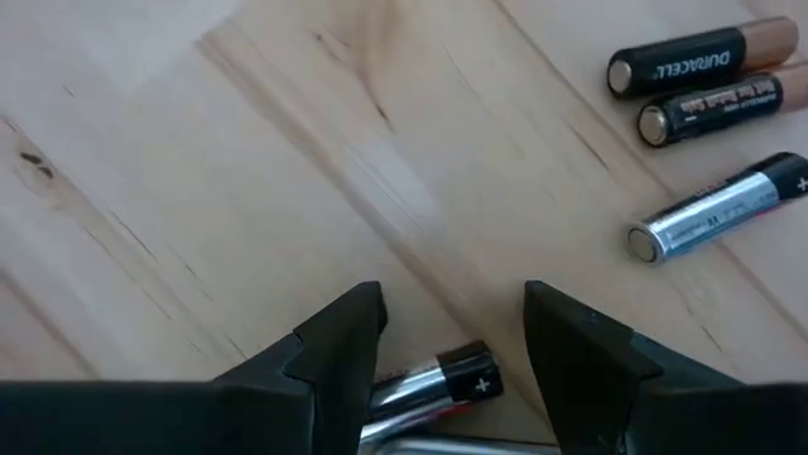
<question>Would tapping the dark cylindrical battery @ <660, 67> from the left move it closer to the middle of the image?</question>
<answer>no</answer>
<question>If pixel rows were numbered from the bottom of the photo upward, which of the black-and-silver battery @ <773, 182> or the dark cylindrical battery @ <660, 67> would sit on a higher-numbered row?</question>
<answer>the dark cylindrical battery</answer>
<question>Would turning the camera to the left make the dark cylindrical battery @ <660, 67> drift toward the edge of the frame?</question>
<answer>yes</answer>
